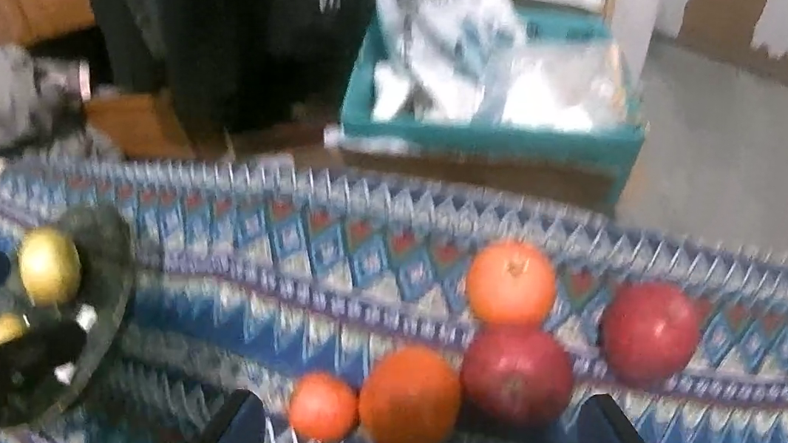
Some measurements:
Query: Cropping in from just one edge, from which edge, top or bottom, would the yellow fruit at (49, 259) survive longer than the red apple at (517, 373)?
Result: bottom
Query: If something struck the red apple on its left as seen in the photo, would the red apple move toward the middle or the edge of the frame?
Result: the edge
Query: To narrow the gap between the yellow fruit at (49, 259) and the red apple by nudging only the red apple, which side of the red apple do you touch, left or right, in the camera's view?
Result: right
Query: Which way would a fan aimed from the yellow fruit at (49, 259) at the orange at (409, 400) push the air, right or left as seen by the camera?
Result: right
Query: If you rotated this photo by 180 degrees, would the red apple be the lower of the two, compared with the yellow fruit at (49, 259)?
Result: no
